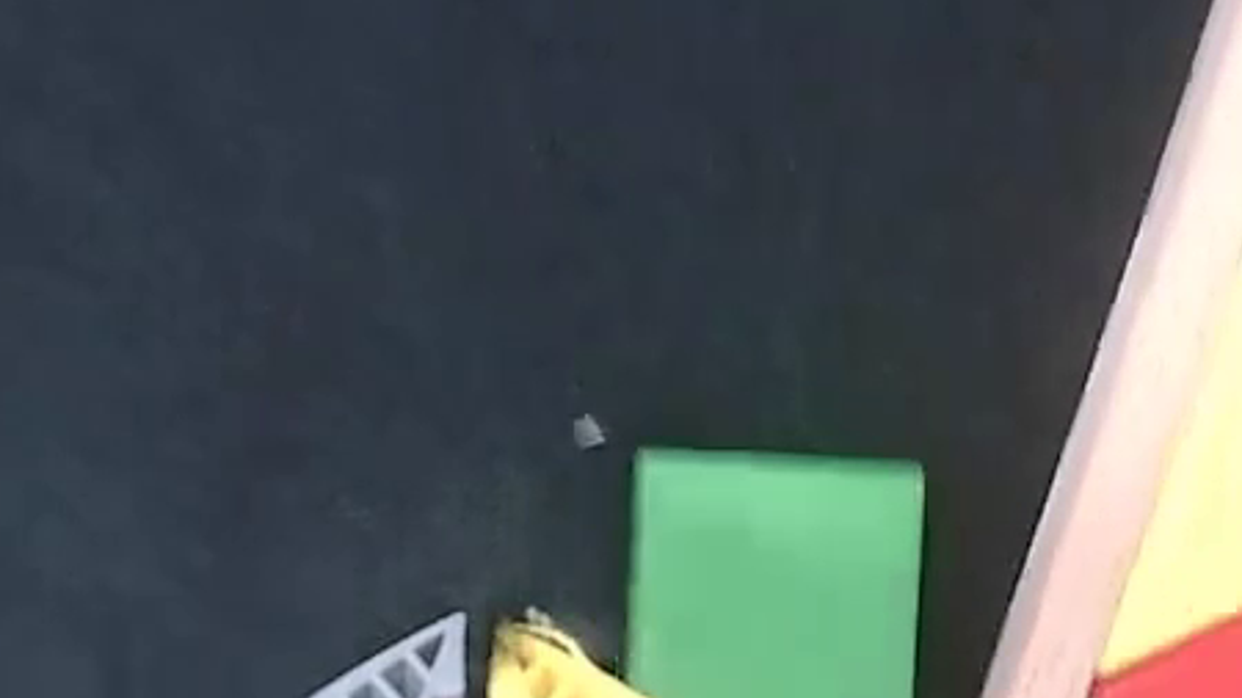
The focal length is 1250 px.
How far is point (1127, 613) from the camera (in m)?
0.160
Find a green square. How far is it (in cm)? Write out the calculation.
Position in the image: (774, 583)
Edge pixels: (630, 596), (914, 610)
Size in the image = √((914 - 630)² + (610 - 596)²) = 284 px
Real size ≈ 3.5 cm
Distance from the camera = focal length × real size / size in the image = 1250 × 3.5 / 284 = 15.4 cm
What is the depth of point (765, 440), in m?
0.165
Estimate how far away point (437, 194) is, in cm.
16.4
